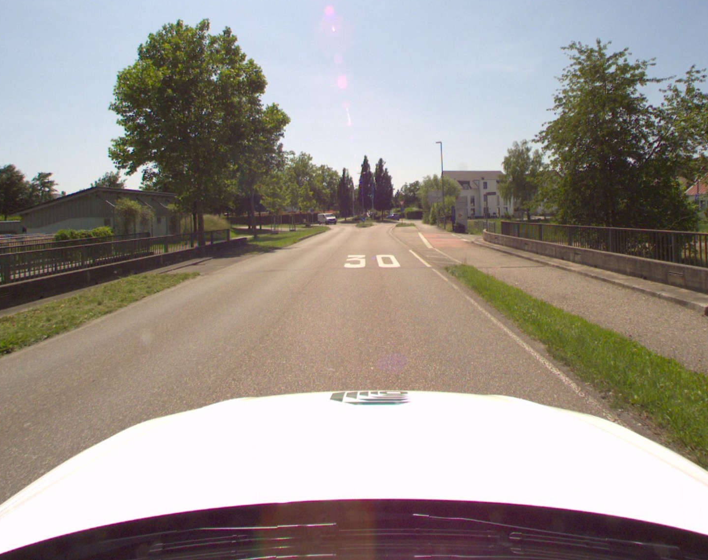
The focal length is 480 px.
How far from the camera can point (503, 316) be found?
22.9ft

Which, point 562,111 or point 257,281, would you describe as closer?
point 257,281

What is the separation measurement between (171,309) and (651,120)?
20.2 metres

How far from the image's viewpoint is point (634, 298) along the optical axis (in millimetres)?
8214

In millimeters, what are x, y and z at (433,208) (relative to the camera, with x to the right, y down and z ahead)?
(9851, -8724, 57393)

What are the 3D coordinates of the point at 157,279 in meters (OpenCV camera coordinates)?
(-4.86, -0.06, 11.99)

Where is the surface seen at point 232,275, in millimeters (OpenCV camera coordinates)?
(-3157, -146, 12629)

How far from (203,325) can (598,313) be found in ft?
19.4

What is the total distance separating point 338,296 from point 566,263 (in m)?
7.05

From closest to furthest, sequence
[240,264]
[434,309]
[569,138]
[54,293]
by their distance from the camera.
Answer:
[434,309], [54,293], [240,264], [569,138]

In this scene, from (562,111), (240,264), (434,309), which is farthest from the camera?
(562,111)

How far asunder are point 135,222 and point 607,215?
29346 mm

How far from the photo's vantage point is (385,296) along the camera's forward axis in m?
8.66

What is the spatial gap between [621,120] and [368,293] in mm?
14735

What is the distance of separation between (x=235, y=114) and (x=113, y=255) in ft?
42.6

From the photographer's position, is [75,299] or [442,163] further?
[442,163]

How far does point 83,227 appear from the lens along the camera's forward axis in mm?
31242

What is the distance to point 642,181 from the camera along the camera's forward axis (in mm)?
18395

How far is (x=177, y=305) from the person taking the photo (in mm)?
8723

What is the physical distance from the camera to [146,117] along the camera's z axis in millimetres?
24148

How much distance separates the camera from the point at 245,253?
2028 cm

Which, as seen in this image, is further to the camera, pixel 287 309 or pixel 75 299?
pixel 75 299

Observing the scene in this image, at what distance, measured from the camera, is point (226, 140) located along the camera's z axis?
2302cm
